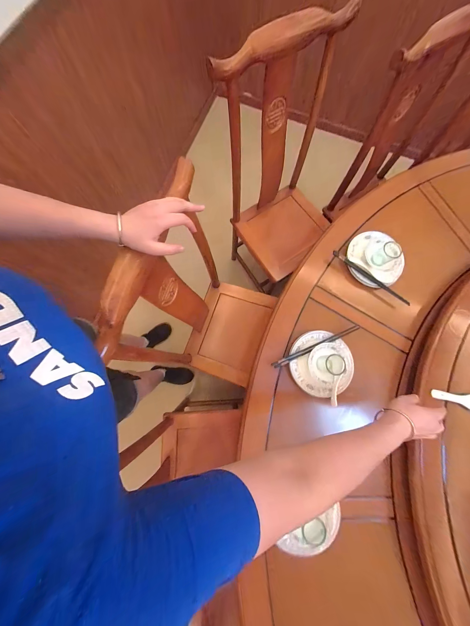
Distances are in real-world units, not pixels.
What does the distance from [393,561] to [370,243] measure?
0.905 meters

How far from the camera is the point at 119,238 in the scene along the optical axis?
374 mm

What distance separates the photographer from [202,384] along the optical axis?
4.985ft

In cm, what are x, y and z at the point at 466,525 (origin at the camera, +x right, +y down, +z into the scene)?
(54.1, 49.8, 49.4)

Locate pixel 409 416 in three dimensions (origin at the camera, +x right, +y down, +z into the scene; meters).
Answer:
(0.322, 0.190, 0.389)

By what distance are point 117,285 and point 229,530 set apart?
392 millimetres

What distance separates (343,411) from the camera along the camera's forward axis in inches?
27.12

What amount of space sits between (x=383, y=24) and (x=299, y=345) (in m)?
1.809

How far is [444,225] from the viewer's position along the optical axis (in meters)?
0.668

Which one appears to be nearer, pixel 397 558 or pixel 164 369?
pixel 397 558

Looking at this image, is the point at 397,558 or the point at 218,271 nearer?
the point at 397,558

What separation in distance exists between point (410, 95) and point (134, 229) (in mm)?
1011

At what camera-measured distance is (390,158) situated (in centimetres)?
96.2

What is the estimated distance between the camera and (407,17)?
1061 millimetres

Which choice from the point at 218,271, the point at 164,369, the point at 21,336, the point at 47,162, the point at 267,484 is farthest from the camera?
the point at 218,271

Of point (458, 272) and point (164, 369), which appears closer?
point (458, 272)

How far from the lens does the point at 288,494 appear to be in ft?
0.860

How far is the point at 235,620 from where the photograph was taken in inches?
29.15

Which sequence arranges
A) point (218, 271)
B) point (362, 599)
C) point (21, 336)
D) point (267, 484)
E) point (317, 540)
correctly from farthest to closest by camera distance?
point (218, 271)
point (362, 599)
point (317, 540)
point (267, 484)
point (21, 336)

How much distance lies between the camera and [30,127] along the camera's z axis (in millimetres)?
635

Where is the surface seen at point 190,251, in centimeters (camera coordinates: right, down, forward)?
(-21.1, -29.3, 100.7)

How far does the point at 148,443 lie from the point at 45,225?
59.9 cm

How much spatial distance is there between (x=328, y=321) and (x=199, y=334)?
542mm
